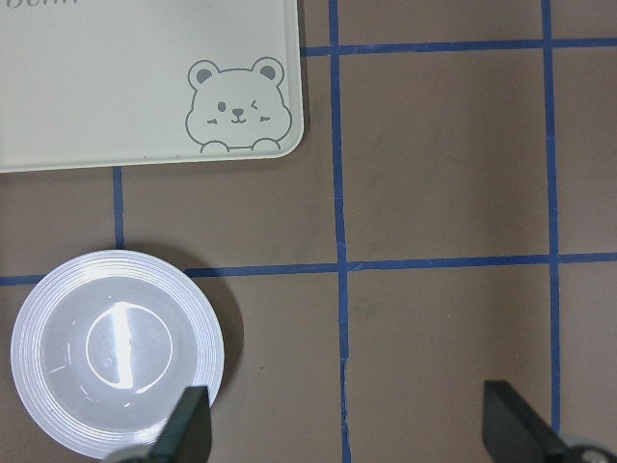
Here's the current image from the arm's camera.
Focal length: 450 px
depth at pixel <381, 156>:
49.6 cm
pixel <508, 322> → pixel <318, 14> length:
40.1 cm
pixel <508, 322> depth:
50.3 cm
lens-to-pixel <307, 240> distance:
49.8 cm
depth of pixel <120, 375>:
49.4 cm
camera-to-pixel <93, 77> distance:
48.7 cm
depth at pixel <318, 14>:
49.1 cm
